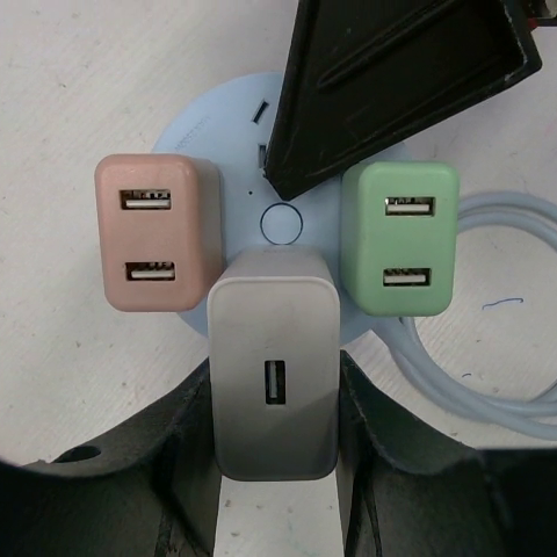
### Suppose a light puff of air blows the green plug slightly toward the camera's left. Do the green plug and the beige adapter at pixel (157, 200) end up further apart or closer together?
closer together

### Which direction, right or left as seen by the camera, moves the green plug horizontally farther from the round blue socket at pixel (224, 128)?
right

